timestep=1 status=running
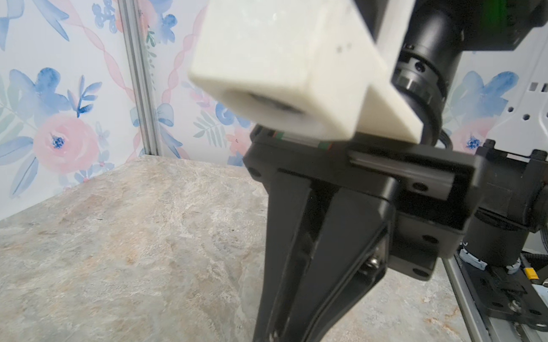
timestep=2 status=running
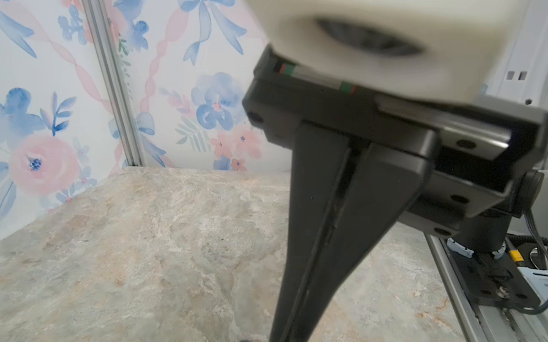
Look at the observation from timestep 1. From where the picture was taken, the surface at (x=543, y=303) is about 32 centimetres away.
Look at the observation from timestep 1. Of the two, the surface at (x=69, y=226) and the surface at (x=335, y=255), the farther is the surface at (x=69, y=226).
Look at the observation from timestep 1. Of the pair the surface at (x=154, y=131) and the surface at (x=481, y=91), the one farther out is the surface at (x=154, y=131).
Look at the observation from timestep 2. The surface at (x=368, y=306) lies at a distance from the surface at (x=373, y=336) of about 4 centimetres.
